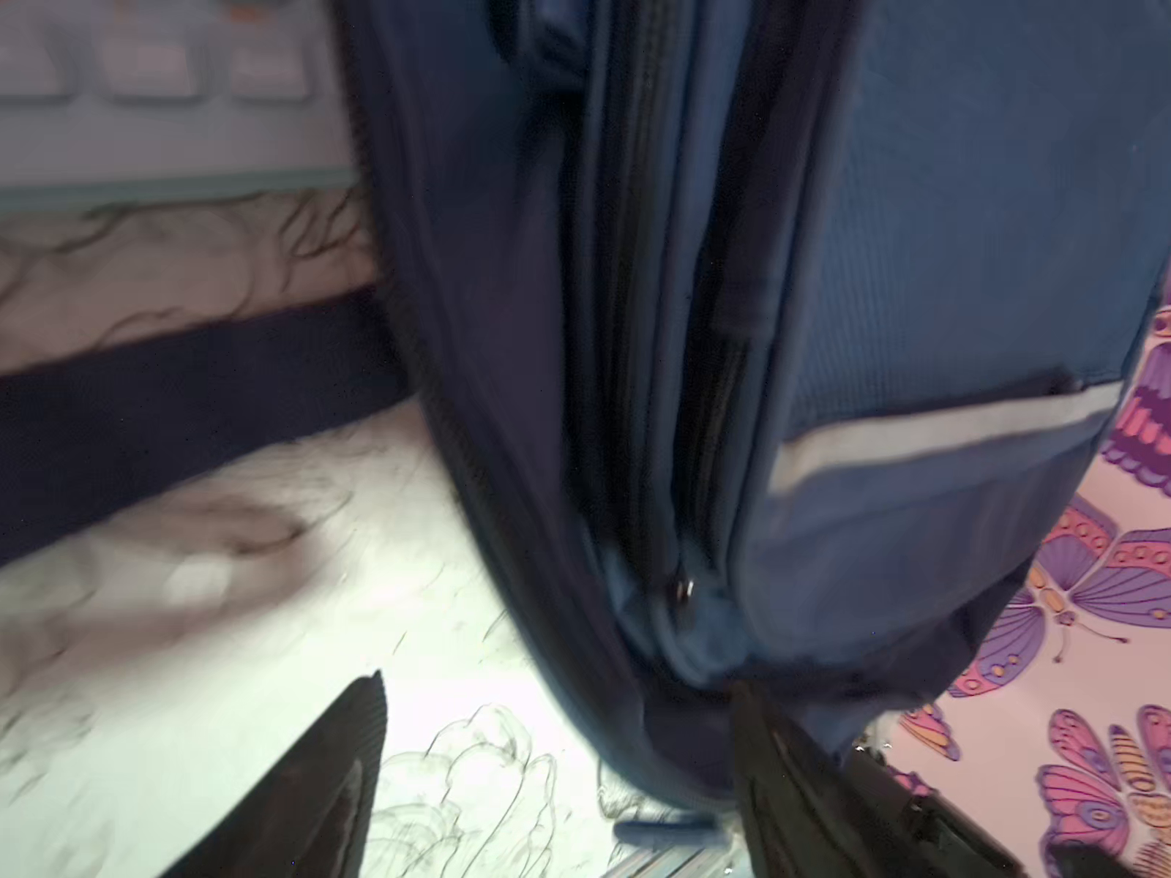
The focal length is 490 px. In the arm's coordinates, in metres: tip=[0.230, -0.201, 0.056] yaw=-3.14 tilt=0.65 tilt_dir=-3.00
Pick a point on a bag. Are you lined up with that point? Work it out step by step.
Bag: at (780, 245)
Spot straight below the gripper: (440, 578)
Error right in the picture ≈ 0.039 m
Error up in the picture ≈ 0.079 m
Picture right, in the arm's axes = (cos(yaw), sin(yaw)) = (cos(-3.14), sin(-3.14)) = (-1.000, -0.002)
Picture up, in the arm's axes = (-sin(yaw), cos(yaw)) = (0.002, -1.000)
Move = error right × picture right + error up × picture up = 0.039 × (-1.000, -0.002) + 0.079 × (0.002, -1.000) = (-0.039, -0.079) m
Target = tip + move = (0.230, -0.201) + (-0.039, -0.079) = (0.191, -0.280) m
Distance to move = √((-0.039)² + (-0.079)²) = 0.088 m
Lined up (within 0.02 m)? 0.088 ≥ 0.02, so no
